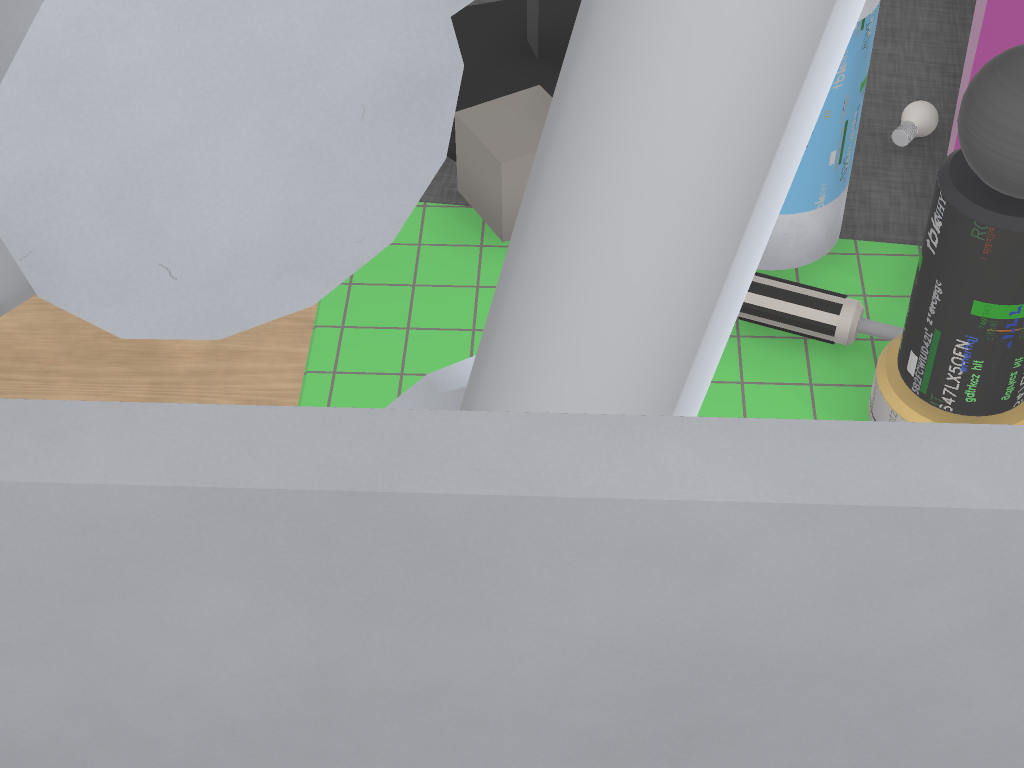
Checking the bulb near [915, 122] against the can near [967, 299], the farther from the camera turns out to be the bulb.
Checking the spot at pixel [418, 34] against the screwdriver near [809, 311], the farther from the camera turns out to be the screwdriver near [809, 311].
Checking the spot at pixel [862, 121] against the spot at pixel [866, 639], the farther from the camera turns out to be the spot at pixel [862, 121].
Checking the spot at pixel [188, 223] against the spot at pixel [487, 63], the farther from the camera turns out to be the spot at pixel [487, 63].
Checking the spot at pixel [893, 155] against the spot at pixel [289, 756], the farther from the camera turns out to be the spot at pixel [893, 155].
